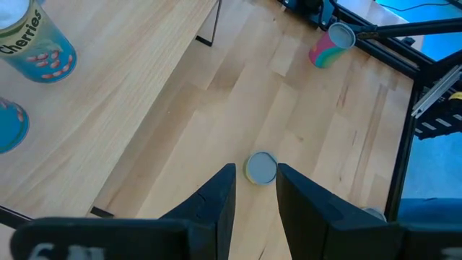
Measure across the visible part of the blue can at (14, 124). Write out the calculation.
Real size ≈ 5.2 cm
Endpoints: (14, 102), (14, 147)
Size in pixels = 147 - 102 = 45 px
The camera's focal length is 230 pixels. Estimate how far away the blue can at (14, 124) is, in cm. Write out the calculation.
Depth = focal length * real size / size in pixels = 230 * 5.2 / 45 = 26.6 cm
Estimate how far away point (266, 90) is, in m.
0.529
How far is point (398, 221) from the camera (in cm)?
51.7
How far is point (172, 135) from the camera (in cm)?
46.1
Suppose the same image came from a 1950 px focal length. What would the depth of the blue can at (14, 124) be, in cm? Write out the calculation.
Depth = focal length * real size / size in pixels = 1950 * 5.2 / 45 = 225.3 cm
